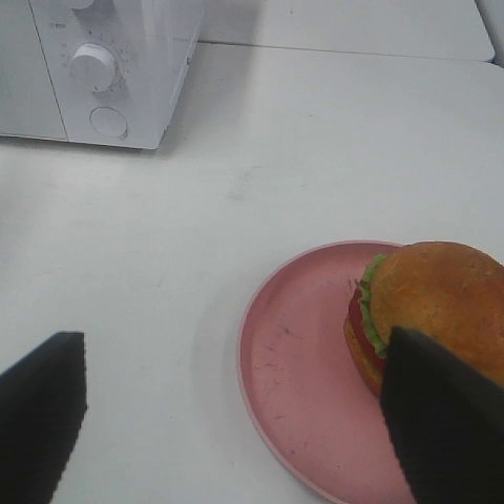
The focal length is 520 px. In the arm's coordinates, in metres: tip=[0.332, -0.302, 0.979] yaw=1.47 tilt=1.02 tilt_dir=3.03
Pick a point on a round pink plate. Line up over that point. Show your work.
Round pink plate: pixel (298, 368)
Where the gripper would land: below the image
Gap right in the image ≈ 0.057 m
Gap up in the image ≈ 0.106 m
Image right, in the arm's axes = (cos(yaw), sin(yaw)) = (cos(1.47), sin(1.47)) = (0.101, 0.995)
Image up, in the arm's axes = (-sin(yaw), cos(yaw)) = (-0.995, 0.101)
Move = gap right · image right + gap up · image up = 0.057 · (0.101, 0.995) + 0.106 · (-0.995, 0.101) = (-0.100, 0.067) m
Target = tip + move = (0.332, -0.302) + (-0.100, 0.067) = (0.232, -0.235) m
Length of the move = √((-0.100)² + 0.067²) = 0.120 m
Lined up to begin with (within 0.02 m)? 0.120 ≥ 0.02, so no
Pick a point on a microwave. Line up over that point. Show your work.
Microwave: pixel (58, 63)
Where the gripper would land: below the image
Gap right in the image ≈ -0.146 m
Gap up in the image ≈ 0.355 m
Image right, in the arm's axes = (cos(yaw), sin(yaw)) = (cos(1.47), sin(1.47)) = (0.101, 0.995)
Image up, in the arm's axes = (-sin(yaw), cos(yaw)) = (-0.995, 0.101)
Move = gap right · image right + gap up · image up = -0.146 · (0.101, 0.995) + 0.355 · (-0.995, 0.101) = (-0.368, -0.109) m
Target = tip + move = (0.332, -0.302) + (-0.368, -0.109) = (-0.036, -0.411) m
Length of the move = √((-0.368)² + (-0.109)²) = 0.384 m
Lined up to begin with (within 0.02 m)? 0.384 ≥ 0.02, so no
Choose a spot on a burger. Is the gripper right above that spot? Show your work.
Burger: pixel (450, 309)
Where the gripper would land: below the image
Gap right in the image ≈ 0.131 m
Gap up in the image ≈ 0.102 m
Image right, in the arm's axes = (cos(yaw), sin(yaw)) = (cos(1.47), sin(1.47)) = (0.101, 0.995)
Image up, in the arm's axes = (-sin(yaw), cos(yaw)) = (-0.995, 0.101)
Move = gap right · image right + gap up · image up = 0.131 · (0.101, 0.995) + 0.102 · (-0.995, 0.101) = (-0.088, 0.141) m
Target = tip + move = (0.332, -0.302) + (-0.088, 0.141) = (0.244, -0.161) m
Length of the move = √((-0.088)² + 0.141²) = 0.166 m
Lined up (within 0.02 m)? 0.166 ≥ 0.02, so no
